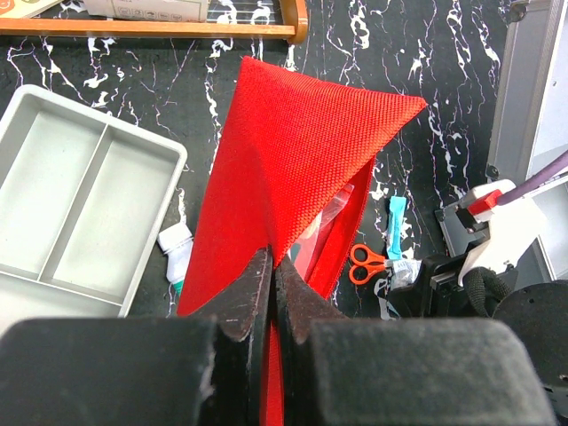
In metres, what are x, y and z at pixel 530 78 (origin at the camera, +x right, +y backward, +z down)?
(0.210, -0.285, -0.114)

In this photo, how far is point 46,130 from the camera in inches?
12.20

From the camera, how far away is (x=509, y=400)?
29 mm

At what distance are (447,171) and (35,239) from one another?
1.520ft

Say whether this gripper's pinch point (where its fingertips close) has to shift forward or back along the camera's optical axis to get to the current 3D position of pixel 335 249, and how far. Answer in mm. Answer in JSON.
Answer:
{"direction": "forward", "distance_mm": 61}

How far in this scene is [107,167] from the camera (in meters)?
0.323

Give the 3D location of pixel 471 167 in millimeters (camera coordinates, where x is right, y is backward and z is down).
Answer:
(260, -462, -64)

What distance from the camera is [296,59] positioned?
39.9 centimetres

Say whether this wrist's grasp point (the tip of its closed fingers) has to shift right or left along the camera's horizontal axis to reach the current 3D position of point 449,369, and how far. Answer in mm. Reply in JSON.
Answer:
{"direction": "right", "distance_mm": 17}

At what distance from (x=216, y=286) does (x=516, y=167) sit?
30.6 cm

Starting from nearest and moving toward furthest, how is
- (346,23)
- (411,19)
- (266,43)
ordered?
(266,43) < (346,23) < (411,19)

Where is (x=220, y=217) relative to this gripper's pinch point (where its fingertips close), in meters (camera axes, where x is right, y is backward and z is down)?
(-0.026, -0.023, -0.018)

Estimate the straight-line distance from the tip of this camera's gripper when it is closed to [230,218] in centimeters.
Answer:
3.1

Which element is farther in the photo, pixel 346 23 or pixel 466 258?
pixel 346 23

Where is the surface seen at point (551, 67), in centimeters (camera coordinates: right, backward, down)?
(21.7, -27.2, -11.7)

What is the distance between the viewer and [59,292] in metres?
0.299

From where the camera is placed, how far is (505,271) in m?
0.281

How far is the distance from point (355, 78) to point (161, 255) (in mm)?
303

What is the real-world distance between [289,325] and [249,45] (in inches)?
14.81

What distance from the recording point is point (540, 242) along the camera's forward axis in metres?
0.321

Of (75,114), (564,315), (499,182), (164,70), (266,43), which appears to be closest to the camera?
(564,315)

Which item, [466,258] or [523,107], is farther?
[523,107]

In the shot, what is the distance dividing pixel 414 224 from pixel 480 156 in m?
0.150

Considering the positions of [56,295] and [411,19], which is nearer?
[56,295]

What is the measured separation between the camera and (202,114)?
358mm

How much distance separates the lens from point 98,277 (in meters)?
0.309

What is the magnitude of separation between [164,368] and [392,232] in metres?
0.398
